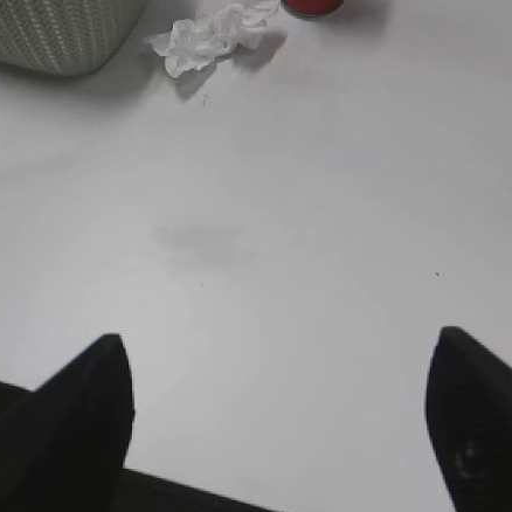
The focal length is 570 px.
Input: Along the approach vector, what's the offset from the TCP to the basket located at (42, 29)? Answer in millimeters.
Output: I'd say 276 millimeters.
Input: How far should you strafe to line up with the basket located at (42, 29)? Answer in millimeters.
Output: Looks like 139 millimeters left.
